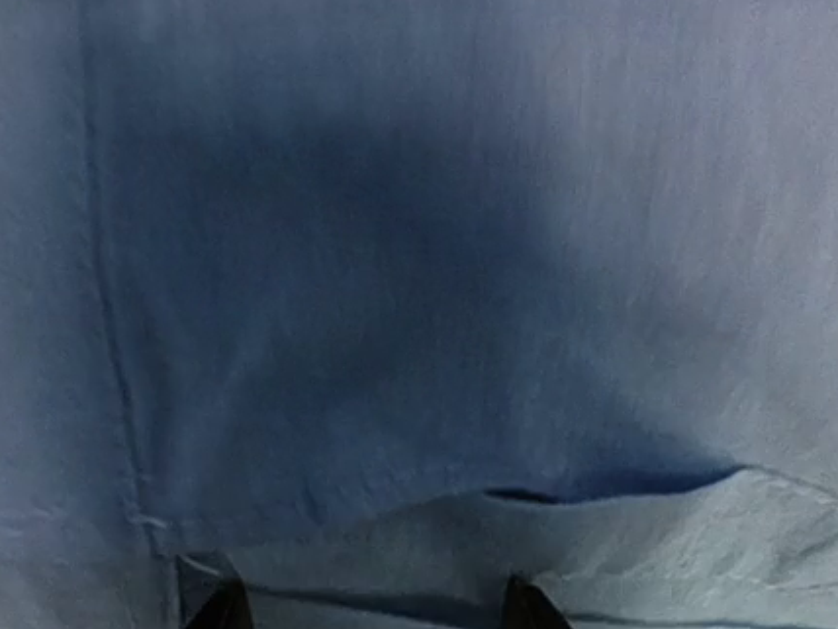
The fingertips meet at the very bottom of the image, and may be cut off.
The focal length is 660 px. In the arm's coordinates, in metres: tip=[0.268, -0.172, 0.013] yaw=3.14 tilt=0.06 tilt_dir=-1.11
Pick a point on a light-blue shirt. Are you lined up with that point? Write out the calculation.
Light-blue shirt: at (243, 181)
Where the gripper would land: (377, 613)
Error right in the image ≈ -0.015 m
Error up in the image ≈ 0.065 m
Image right, in the arm's axes = (cos(yaw), sin(yaw)) = (cos(3.14), sin(3.14)) = (-1.000, 0.002)
Image up, in the arm's axes = (-sin(yaw), cos(yaw)) = (-0.002, -1.000)
Move = error right · image right + error up · image up = -0.015 · (-1.000, 0.002) + 0.065 · (-0.002, -1.000) = (0.015, -0.065) m
Target = tip + move = (0.268, -0.172) + (0.015, -0.065) = (0.283, -0.237) m
Distance to move = √(0.015² + (-0.065)²) = 0.067 m
Lined up (within 0.02 m)? 0.067 ≥ 0.02, so no
